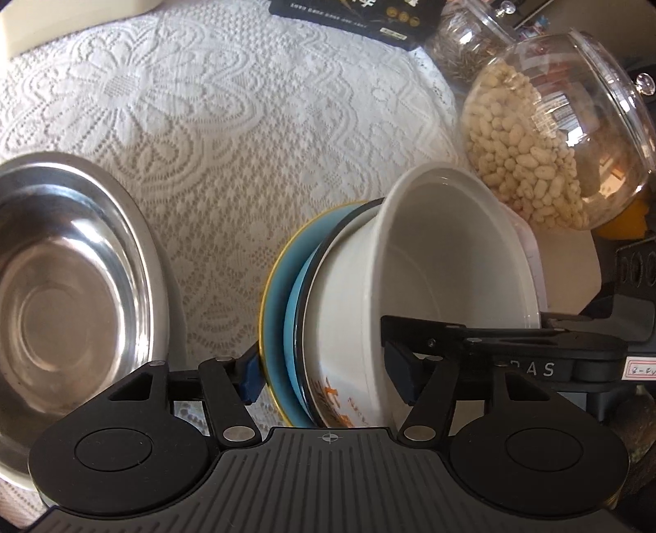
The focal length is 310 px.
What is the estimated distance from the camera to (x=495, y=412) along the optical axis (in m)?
0.06

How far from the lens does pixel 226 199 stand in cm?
21.0

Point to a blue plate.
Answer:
(280, 310)

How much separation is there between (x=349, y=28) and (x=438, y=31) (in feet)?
0.48

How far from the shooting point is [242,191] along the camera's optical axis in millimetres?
217

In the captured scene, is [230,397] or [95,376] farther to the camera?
[95,376]

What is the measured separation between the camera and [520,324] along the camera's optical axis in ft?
0.51

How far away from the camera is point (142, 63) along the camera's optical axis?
20.0 cm

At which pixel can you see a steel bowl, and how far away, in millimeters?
(74,287), 141 millimeters

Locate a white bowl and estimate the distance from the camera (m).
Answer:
(446, 262), 0.174 m

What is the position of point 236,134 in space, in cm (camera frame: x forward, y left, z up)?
(22.6, 7.5, 11.1)

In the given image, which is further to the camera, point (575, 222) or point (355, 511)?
point (575, 222)

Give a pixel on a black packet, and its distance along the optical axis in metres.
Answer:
(361, 16), 0.312 metres

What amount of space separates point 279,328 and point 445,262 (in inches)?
4.31

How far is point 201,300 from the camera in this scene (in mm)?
186

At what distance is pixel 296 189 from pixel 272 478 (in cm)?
21.6

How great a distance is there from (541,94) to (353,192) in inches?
10.80

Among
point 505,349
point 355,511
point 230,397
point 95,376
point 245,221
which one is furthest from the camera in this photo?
point 245,221

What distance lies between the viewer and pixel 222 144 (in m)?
0.22

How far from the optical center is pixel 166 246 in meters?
0.18

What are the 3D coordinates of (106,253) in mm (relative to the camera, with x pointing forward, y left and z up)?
(146, 131, 10)
